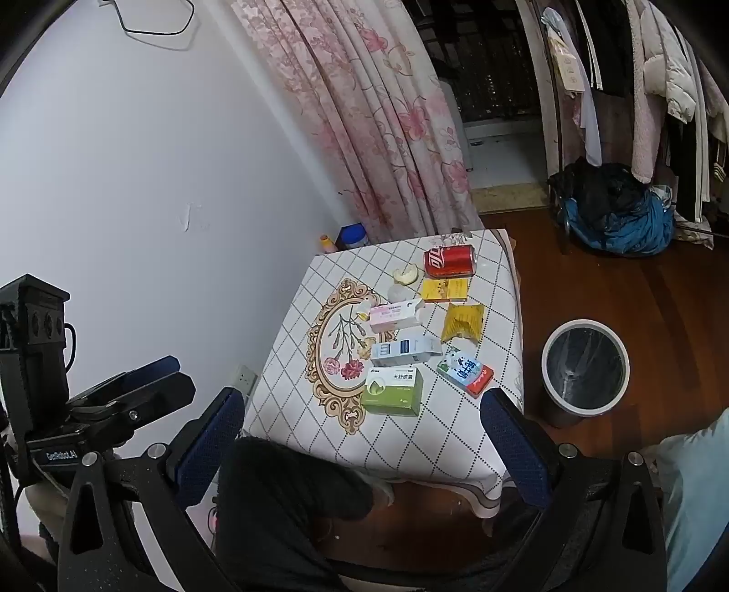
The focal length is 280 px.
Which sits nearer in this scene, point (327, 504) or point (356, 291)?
point (327, 504)

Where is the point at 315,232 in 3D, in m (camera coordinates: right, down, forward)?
(-0.234, -0.381, 1.358)

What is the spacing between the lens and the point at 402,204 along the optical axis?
3.824 ft

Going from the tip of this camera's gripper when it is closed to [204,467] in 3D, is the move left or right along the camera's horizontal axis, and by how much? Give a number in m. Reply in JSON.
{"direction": "left", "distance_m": 0.054}

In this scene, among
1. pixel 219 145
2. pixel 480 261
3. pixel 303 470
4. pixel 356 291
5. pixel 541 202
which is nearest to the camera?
pixel 303 470

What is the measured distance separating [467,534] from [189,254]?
1.149 m

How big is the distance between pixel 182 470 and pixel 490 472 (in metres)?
0.408

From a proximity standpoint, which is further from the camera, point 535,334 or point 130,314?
point 535,334

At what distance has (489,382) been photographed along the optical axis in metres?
0.416

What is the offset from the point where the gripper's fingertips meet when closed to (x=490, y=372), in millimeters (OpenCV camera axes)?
(197, 62, 268)

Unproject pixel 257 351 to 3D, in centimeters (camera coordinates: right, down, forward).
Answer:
(-38.5, 15.6, 97.3)

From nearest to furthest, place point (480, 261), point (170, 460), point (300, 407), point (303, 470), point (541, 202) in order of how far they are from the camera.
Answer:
point (170, 460) → point (303, 470) → point (300, 407) → point (480, 261) → point (541, 202)

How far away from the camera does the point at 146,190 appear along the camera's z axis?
0.572 meters

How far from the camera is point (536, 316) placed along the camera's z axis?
2.889 feet

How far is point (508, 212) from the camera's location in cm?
126.8

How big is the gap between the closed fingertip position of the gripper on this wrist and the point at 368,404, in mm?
317

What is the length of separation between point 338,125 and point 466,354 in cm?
95.0

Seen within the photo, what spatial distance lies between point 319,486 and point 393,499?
1.221ft

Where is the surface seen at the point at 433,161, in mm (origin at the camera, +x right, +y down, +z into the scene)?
(303, -628, 1049)

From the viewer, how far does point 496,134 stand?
1.988m

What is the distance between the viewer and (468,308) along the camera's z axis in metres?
0.466

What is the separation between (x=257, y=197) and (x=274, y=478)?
3.238 feet

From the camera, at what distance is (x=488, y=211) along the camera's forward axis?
1.338 meters

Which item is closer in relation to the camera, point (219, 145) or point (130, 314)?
point (130, 314)

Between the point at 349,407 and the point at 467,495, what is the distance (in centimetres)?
27.9

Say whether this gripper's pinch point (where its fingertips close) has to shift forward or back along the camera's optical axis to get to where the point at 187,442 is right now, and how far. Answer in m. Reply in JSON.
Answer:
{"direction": "back", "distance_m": 0.059}

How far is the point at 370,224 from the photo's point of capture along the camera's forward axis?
128.4 centimetres
